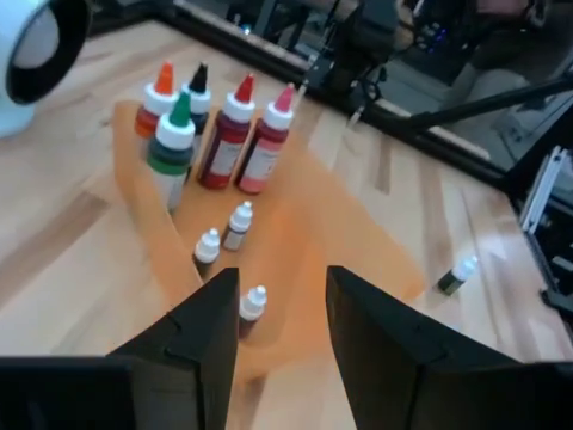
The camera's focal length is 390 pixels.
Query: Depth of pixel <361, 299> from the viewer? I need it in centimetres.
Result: 8.4
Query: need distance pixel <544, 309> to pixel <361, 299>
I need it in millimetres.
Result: 523
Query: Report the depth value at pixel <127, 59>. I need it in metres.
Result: 0.558
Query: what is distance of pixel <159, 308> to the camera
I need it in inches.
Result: 11.0
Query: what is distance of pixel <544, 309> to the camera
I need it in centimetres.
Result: 50.0
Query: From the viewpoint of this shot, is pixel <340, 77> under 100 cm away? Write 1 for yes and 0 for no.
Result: 1
